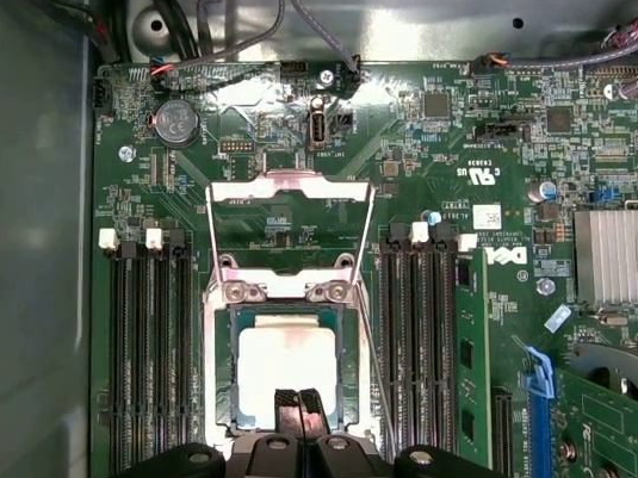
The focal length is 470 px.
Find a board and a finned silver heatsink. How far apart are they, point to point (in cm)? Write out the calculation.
Board: at (457, 147), depth ~ 22.4 cm
Finned silver heatsink: at (611, 236), depth ~ 21.3 cm
Gap in the image plane ~ 7.8 cm
Depth gap = 22.4 - 21.3 = 1.1 cm
Distance = sqrt(gap in the image plane**2 + depth gap**2) = sqrt(7.8**2 + 1.1**2) = 7.9 cm
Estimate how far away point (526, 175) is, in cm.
22.3
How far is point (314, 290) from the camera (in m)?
0.216
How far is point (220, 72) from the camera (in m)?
0.227
